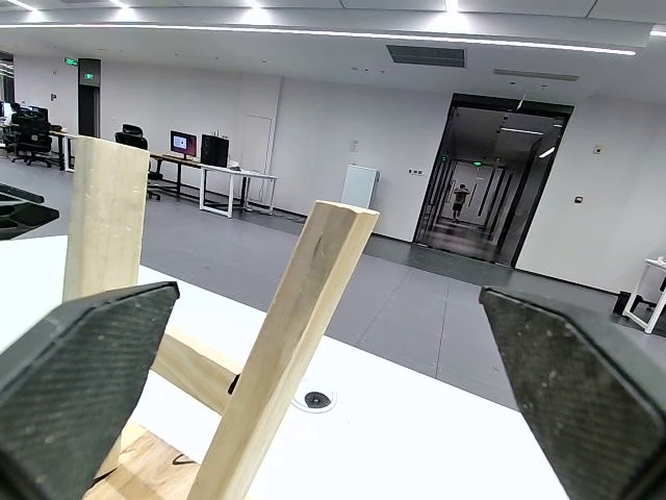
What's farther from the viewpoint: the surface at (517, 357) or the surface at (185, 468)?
The surface at (185, 468).
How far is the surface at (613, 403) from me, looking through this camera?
~5.2 cm.
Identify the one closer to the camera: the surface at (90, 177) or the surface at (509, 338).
The surface at (509, 338).
